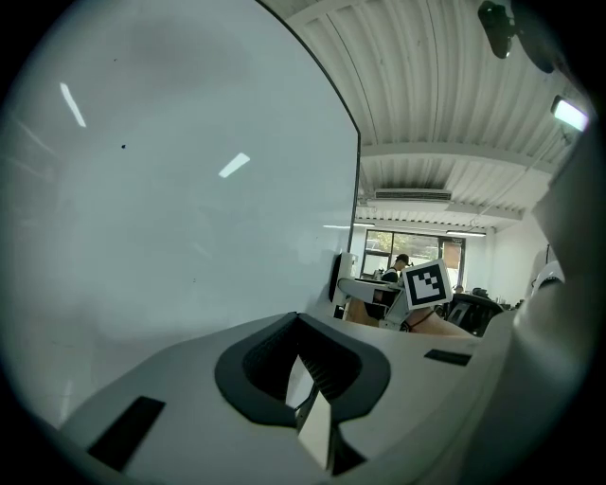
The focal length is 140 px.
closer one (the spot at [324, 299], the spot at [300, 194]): The spot at [300, 194]
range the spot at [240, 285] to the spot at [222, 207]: 8 cm
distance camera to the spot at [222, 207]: 12 cm
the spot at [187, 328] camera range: 10 cm
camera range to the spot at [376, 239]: 493 cm
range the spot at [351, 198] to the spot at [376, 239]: 531 cm
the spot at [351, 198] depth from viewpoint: 37 cm
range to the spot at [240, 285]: 14 cm
